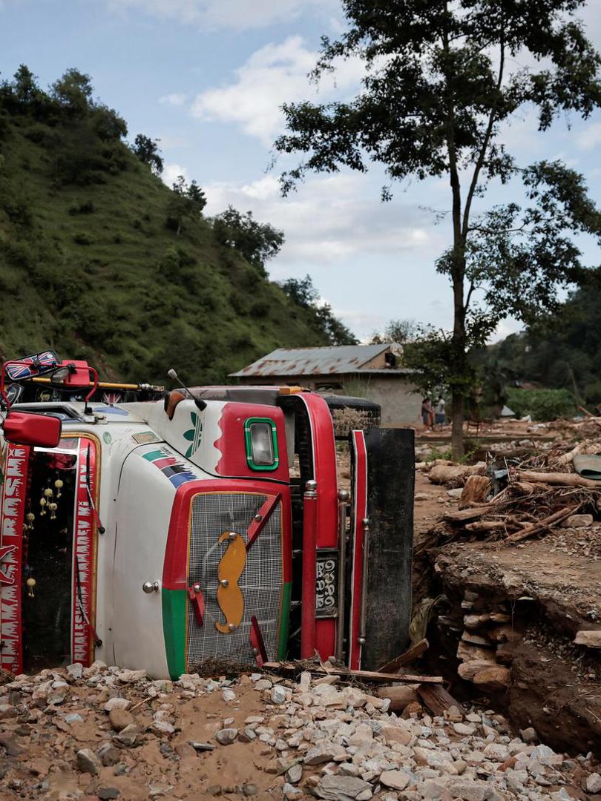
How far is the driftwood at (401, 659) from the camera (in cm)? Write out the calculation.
Endpoints: (383, 673), (427, 641)
True size ≈ 30.6 cm
Size in pixels = √((427 − 383)² + (673 − 641)²) = 54 px
Focal length ≈ 720 px
Distance from the camera = focal length × true size / size in pixels = 720 × 30.6 / 54 = 408.0 cm
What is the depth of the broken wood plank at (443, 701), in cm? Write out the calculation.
Endpoints: (416, 689), (463, 714)
True size ≈ 29.6 cm
Size in pixels = √((463 − 416)² + (714 − 689)²) = 53 px
Distance from the camera = focal length × true size / size in pixels = 720 × 29.6 / 53 = 402.1 cm
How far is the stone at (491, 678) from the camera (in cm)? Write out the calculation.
Endpoints: (472, 677), (510, 677)
True size ≈ 22.4 cm
Size in pixels = 510 − 472 = 38 px
Distance from the camera = focal length × true size / size in pixels = 720 × 22.4 / 38 = 424.4 cm
